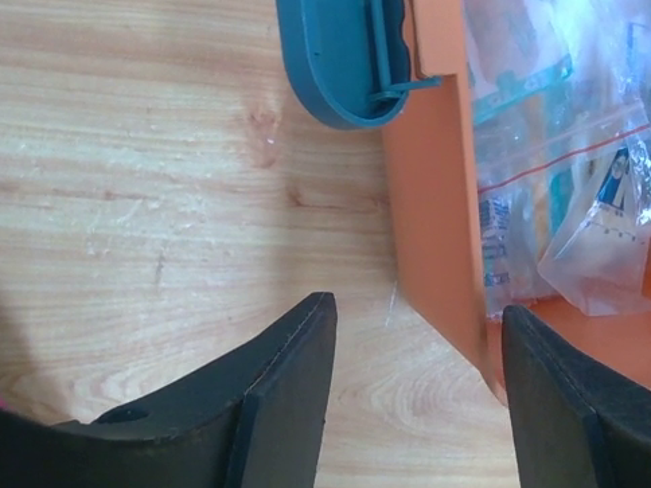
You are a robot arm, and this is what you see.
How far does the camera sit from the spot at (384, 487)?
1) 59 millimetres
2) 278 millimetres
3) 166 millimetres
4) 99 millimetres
2
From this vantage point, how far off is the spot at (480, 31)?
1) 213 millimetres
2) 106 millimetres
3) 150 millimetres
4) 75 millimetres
1
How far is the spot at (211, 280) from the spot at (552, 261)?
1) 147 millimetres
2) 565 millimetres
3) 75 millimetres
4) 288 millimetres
1
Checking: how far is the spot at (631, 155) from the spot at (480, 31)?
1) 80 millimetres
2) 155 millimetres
1
